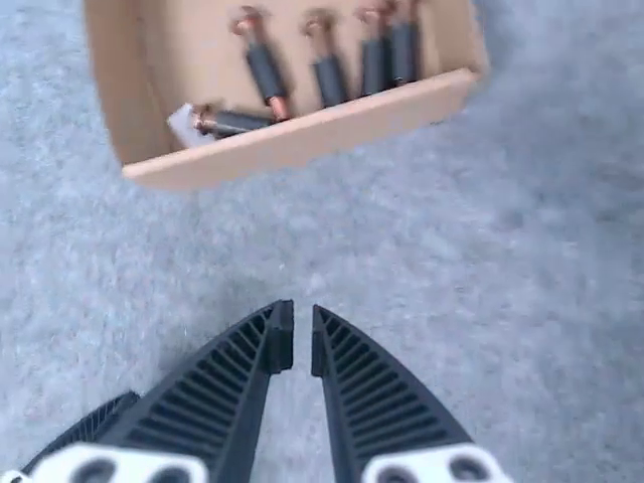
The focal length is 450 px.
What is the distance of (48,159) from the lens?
0.322 metres

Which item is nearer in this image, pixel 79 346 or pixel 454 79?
pixel 454 79

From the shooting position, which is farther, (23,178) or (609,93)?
(23,178)

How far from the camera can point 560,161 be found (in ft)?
0.894

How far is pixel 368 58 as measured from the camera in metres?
0.274

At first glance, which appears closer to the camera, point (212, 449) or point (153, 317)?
point (212, 449)

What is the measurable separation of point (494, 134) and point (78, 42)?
11.47 inches

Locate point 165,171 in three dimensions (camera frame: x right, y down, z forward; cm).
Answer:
(-9.0, -3.8, 24.7)

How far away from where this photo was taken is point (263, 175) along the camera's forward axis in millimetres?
300

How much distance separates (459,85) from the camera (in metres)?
0.220

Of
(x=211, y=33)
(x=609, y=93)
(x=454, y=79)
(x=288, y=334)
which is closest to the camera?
(x=288, y=334)

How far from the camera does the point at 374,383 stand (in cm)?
9.9

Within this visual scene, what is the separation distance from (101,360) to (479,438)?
254mm

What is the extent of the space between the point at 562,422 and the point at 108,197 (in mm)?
326

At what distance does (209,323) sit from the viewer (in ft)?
0.994

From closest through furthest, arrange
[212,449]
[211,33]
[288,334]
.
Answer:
[212,449] → [288,334] → [211,33]

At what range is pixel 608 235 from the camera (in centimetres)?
26.8

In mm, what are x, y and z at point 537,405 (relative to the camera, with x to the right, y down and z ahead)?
(123, 98, 273)

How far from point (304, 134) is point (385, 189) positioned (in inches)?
2.86

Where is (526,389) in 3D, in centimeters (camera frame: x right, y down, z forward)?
(11.7, 8.9, 27.4)

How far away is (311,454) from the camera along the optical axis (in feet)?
0.958

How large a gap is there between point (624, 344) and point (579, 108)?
0.466 ft

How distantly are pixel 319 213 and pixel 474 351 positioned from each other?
129 mm
